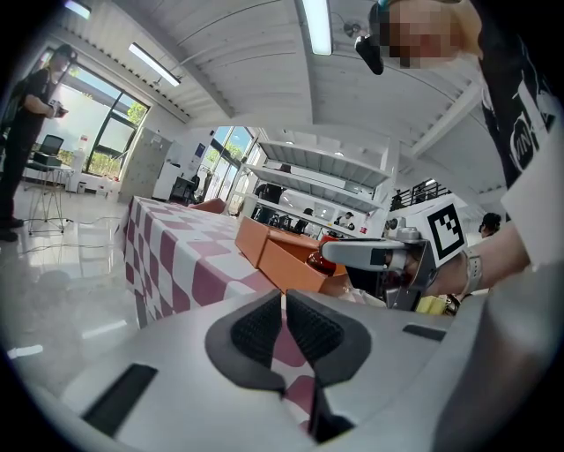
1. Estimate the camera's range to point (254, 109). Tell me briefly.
About 2.27 m.
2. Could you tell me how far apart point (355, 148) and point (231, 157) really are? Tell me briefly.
I get 5.57 m.
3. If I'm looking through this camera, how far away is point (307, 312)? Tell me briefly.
The camera is 0.08 m from point (307, 312).
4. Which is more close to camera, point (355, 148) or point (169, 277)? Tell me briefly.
The nearer one is point (169, 277).
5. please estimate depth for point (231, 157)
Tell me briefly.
About 5.70 m.
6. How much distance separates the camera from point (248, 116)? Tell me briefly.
I'd say 2.42 m.
